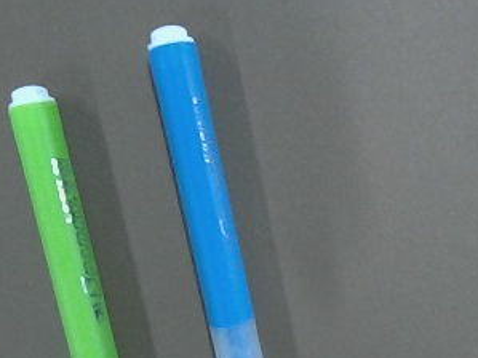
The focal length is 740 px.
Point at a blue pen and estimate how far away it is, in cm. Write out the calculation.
Location: (211, 229)
Endpoints: (188, 233), (235, 223)
Span in the image = √((235 − 188)² + (233 − 223)²) = 48 px
Actual span ≈ 1.6 cm
Depth = focal length × actual span ÷ span in the image = 740 × 1.6 ÷ 48 = 24.7 cm
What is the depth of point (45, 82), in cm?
25.1
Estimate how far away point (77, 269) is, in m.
0.244
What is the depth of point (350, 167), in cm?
25.1
